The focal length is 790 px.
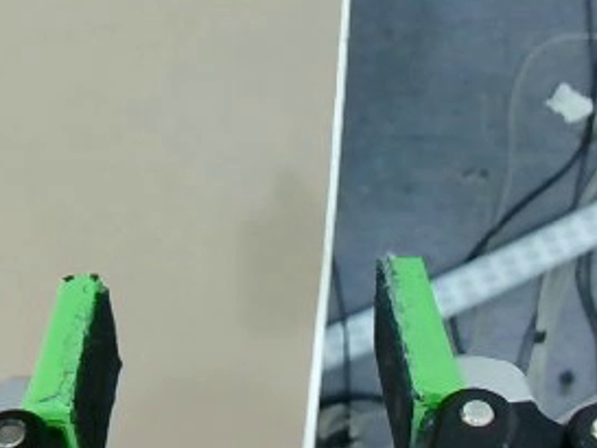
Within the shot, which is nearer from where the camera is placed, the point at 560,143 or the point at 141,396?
the point at 141,396

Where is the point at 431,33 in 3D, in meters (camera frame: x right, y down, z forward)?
(0.205, -0.284, 1.168)

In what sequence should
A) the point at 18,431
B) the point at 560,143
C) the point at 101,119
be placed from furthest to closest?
the point at 560,143, the point at 101,119, the point at 18,431

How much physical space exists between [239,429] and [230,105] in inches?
5.49

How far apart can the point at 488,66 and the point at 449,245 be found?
28.0 cm

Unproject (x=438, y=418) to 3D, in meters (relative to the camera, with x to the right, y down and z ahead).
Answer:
(0.019, 0.026, 0.104)

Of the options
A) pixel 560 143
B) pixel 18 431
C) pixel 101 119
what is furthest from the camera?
pixel 560 143

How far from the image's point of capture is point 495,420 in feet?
0.341

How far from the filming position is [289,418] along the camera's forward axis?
1.108ft

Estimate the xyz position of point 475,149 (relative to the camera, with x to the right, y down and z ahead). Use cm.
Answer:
(27.1, -11.0, 118.9)

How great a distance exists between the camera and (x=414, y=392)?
0.114 meters

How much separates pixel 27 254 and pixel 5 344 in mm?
44

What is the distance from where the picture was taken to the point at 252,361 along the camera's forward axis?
0.335 metres

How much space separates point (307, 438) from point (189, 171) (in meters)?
0.126

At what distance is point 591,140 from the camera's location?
3.875 feet

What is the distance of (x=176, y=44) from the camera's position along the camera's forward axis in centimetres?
31.7

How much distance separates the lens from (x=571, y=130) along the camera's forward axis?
3.871 feet

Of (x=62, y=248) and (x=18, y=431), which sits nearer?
(x=18, y=431)

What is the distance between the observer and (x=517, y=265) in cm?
120.8

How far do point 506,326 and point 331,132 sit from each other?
3.203 ft

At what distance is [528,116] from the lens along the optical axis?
3.871 ft

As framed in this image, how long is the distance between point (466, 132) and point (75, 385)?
3.676 feet

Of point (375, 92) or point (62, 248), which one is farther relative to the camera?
point (375, 92)
